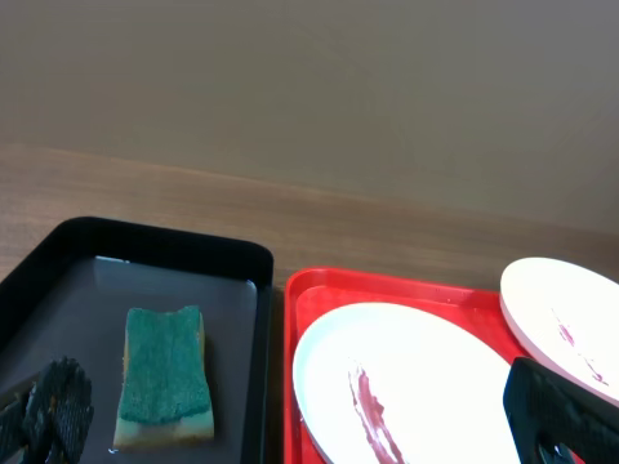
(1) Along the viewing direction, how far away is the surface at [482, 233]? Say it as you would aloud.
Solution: Sixty-one centimetres.
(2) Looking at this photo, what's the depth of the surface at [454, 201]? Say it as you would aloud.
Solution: Sixty-six centimetres.
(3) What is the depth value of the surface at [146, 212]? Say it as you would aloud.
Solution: Forty-seven centimetres.
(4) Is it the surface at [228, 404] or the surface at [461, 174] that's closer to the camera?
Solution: The surface at [228, 404].
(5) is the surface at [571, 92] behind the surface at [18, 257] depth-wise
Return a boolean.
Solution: True
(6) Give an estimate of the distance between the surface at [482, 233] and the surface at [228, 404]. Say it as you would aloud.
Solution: Forty-seven centimetres.
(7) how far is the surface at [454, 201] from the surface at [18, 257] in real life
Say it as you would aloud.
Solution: Fifty-seven centimetres.
